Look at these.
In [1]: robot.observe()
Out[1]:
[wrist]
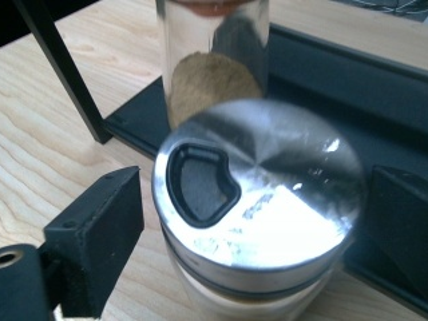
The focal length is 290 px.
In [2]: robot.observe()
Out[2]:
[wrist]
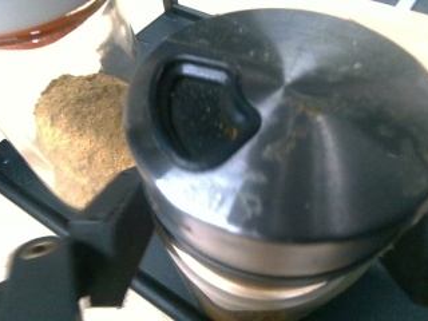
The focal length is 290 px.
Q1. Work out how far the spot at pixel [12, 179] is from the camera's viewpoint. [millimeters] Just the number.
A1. 190

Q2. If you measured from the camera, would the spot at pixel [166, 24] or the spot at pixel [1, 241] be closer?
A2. spot at pixel [1, 241]

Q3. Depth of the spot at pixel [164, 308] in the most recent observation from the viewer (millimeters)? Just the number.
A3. 136

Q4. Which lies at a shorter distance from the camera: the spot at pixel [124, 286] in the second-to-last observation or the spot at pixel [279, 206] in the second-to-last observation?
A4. spot at pixel [279, 206] in the second-to-last observation

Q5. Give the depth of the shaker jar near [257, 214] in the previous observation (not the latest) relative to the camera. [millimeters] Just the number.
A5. 63

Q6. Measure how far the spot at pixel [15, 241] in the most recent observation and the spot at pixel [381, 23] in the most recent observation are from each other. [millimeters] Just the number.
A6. 345

